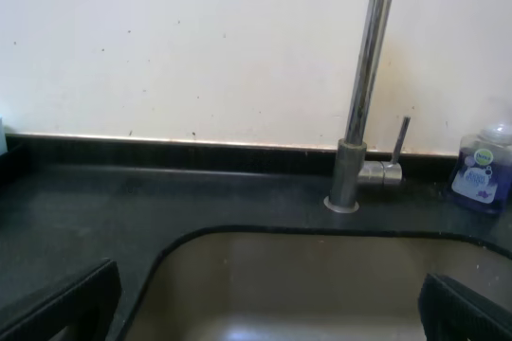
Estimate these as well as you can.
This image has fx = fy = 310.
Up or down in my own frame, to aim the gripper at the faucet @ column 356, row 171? down
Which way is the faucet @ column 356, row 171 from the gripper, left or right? right
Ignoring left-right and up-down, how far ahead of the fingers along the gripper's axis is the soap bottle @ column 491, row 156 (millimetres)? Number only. 317
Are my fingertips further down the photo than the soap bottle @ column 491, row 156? Yes
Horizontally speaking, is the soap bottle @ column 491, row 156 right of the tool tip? Yes
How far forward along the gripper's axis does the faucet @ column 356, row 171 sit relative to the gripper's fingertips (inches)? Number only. 11.5
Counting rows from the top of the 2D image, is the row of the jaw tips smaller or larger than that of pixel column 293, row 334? Smaller
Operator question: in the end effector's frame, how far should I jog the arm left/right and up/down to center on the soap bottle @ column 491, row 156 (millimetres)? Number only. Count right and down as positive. (296, 103)
